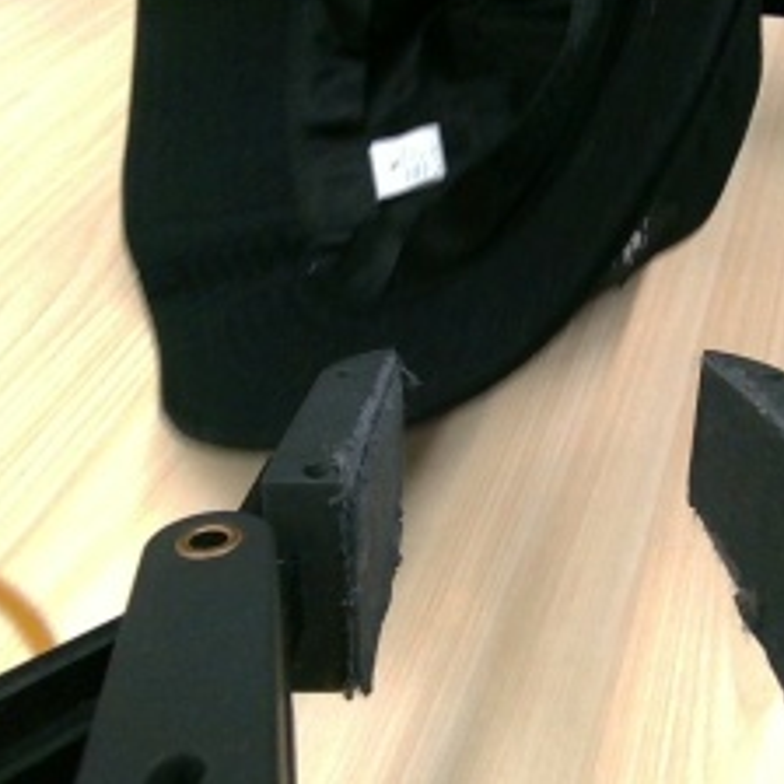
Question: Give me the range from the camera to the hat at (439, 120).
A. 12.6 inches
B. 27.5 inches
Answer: A

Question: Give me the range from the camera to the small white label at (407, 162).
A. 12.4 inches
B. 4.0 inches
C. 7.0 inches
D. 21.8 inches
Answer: A

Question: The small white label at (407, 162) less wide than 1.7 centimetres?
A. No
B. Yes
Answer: A

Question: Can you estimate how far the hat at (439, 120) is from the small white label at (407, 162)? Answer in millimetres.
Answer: 24 millimetres

